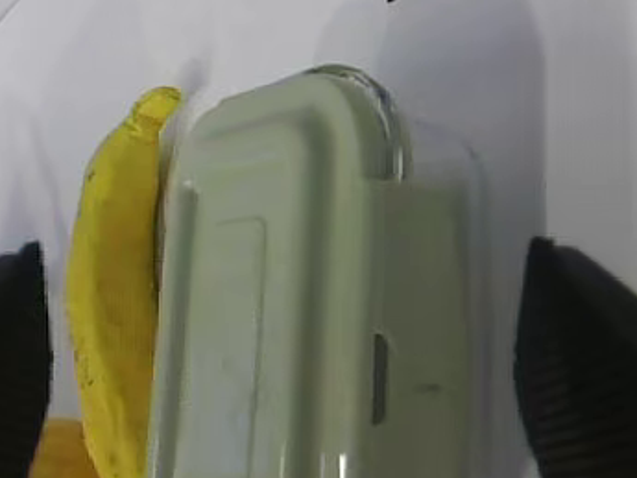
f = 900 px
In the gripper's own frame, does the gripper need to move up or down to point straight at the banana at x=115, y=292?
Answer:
To aim directly at the banana at x=115, y=292, the end effector must shift, in its own frame, down.
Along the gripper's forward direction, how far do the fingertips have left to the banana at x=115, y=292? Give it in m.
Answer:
0.222 m or so.
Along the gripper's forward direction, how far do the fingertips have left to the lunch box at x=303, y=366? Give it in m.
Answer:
0.060 m or so.
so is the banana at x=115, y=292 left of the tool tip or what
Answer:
yes
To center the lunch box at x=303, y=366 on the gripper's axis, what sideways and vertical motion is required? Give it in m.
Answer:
Just 0.006 m to the right and 0.062 m down.
